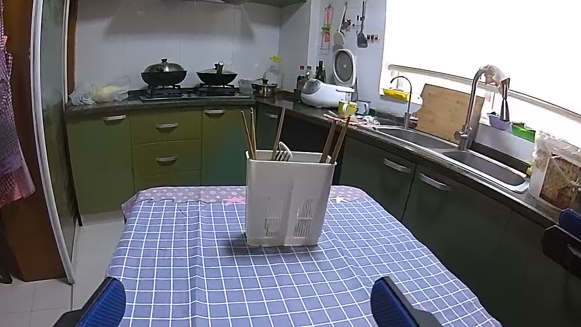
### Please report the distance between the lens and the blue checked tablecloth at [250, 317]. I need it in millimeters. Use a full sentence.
In camera coordinates, the blue checked tablecloth at [250, 317] has a depth of 368 mm.

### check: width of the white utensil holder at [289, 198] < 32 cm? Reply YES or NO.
YES

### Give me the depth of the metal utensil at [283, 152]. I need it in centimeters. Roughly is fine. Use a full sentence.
The metal utensil at [283, 152] is at a depth of 51 cm.

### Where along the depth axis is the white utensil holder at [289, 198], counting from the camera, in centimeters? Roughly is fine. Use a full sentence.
From where the picture was taken, the white utensil holder at [289, 198] is about 49 cm away.

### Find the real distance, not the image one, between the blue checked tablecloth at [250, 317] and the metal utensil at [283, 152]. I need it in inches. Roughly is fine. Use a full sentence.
The real-world distance between the blue checked tablecloth at [250, 317] and the metal utensil at [283, 152] is approximately 11 in.

